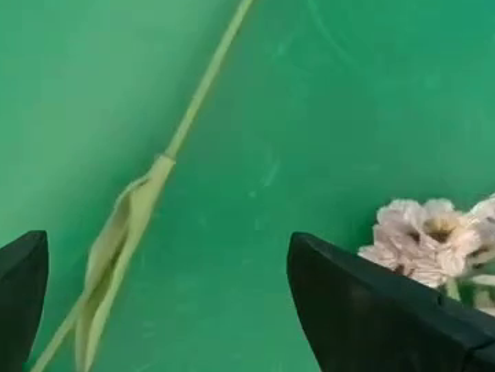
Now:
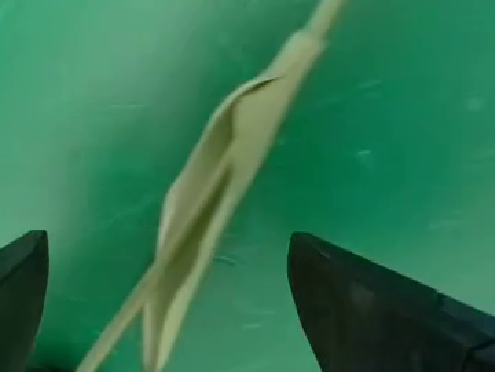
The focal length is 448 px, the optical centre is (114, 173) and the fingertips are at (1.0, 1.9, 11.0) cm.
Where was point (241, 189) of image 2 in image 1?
[133, 246]
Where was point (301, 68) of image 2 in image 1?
[163, 174]
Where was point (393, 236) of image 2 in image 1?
[223, 271]
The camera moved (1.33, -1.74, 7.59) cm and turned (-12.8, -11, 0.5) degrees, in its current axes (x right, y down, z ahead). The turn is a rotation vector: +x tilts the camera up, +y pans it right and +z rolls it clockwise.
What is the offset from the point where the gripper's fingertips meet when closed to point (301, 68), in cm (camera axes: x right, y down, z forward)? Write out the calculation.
Same point in image 1: (163, 174)
Lens distortion: small
Without the rotation = (163, 174) rotated by (12.8, 11, -0.5) degrees = (255, 69)
Disparity in x = 255 − 301 = -46 px
Pixels from centre = 255 − 114 = 141 px
Depth = (focal length × move right − pixels from centre × move ahead) ÷ disparity = (448 × 1.33 − 141 × 7.59) ÷ (-46) = (595.84 − 1070.19) ÷ (-46) = -474.35 ÷ (-46) = 10.3 cm
Right of the camera = (x − centre x) × depth ÷ focal length = (301 − 114) × 10.3 ÷ 448 = 4.3 cm
Down from the camera = (y − centre y) × depth ÷ focal length = (68 − 173) × 10.3 ÷ 448 = -2.4 cm
From the fingertips = (right, down, depth) − fingertips = (4.3, -2.4, 10.3) − (1.0, 1.9, 11.0) = (3.3, -4.3, -0.7) cm
Would the fingertips close on that exact spot? no
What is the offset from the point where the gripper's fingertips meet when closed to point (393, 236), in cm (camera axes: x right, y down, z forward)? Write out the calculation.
Same point in image 1: (223, 271)
Lens distortion: small
Without the rotation = (223, 271) rotated by (12.8, 11, -0.5) degrees = (317, 171)
Disparity in x = 317 − 393 = -76 px
Pixels from centre = 317 − 114 = 203 px
Depth = (focal length × move right − pixels from centre × move ahead) ÷ disparity = (448 × 1.33 − 203 × 7.59) ÷ (-76) = (595.84 − 1540.77) ÷ (-76) = -944.93 ÷ (-76) = 12.4 cm
Right of the camera = (x − centre x) × depth ÷ focal length = (393 − 114) × 12.4 ÷ 448 = 7.7 cm
Down from the camera = (y − centre y) × depth ÷ focal length = (236 − 173) × 12.4 ÷ 448 = 1.7 cm
From the fingertips = (right, down, depth) − fingertips = (7.7, 1.7, 12.4) − (1.0, 1.9, 11.0) = (6.7, -0.2, 1.4) cm
Would the fingertips close on that exact spot? no
